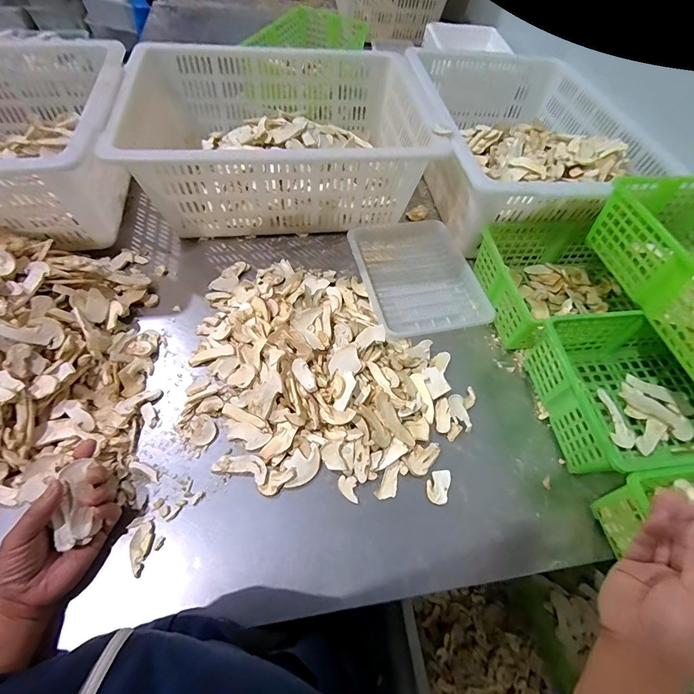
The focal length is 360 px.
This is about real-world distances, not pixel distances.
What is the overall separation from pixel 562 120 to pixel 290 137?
2.200ft

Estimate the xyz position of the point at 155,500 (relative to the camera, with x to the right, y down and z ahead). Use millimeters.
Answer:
(-238, 191, 441)

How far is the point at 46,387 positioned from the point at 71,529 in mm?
188

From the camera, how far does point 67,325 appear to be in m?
0.511

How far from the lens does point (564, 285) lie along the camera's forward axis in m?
0.673

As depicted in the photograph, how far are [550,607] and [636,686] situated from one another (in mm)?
582

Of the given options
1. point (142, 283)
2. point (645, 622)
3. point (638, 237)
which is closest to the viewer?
point (645, 622)

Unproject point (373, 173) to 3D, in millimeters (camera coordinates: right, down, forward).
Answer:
(46, -300, 614)

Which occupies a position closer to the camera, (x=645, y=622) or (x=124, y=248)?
(x=645, y=622)

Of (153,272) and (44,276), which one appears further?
(153,272)

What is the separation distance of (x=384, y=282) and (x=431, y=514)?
394mm

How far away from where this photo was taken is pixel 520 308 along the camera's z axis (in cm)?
53.7

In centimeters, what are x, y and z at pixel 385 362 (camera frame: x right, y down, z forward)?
(5.9, 2.4, 54.3)

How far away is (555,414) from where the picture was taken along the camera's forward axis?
51.0cm

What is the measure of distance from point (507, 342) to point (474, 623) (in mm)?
688

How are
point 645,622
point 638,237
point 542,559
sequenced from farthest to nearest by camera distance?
1. point 638,237
2. point 542,559
3. point 645,622

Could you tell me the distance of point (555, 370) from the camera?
49.8 cm

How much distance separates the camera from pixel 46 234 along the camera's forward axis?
1.943 ft

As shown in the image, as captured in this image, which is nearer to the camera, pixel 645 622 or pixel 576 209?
pixel 645 622

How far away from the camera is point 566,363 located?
0.474 metres

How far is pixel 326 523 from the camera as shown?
0.444 meters

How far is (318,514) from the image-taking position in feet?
1.472

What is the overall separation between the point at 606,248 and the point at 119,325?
781 millimetres
